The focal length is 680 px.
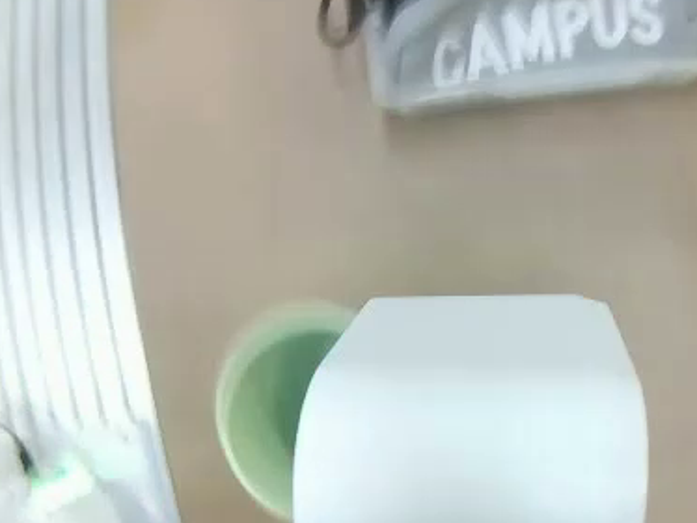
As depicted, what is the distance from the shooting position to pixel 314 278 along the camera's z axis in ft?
1.440

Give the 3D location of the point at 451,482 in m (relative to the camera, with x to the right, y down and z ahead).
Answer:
(0.013, 0.027, 0.080)

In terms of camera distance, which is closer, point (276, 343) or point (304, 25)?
point (276, 343)

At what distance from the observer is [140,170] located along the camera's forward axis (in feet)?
1.512

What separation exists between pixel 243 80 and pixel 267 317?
0.530 ft

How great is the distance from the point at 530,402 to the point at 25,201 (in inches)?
25.91

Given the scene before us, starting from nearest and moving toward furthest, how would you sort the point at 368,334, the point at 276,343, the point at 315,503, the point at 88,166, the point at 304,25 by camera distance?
the point at 315,503 → the point at 368,334 → the point at 276,343 → the point at 304,25 → the point at 88,166

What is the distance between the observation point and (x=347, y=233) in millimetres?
436

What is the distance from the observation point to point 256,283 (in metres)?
0.445

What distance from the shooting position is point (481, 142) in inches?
16.71

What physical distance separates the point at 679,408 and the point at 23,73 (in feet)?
2.215

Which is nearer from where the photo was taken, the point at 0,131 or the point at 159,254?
the point at 159,254

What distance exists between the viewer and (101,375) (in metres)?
0.607

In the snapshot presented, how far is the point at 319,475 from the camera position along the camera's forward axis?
8.4 cm

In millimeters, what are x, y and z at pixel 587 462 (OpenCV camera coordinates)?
(29, 24, 76)

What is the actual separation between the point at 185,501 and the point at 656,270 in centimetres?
35.9

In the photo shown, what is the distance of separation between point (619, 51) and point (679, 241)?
0.130m

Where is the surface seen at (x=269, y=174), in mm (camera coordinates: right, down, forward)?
(-53, -58, 446)

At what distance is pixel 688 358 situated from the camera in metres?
0.398

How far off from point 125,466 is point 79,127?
326 mm

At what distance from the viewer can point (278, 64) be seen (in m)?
0.447

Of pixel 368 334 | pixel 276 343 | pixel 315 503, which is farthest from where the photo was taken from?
pixel 276 343

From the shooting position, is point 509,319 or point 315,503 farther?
point 509,319
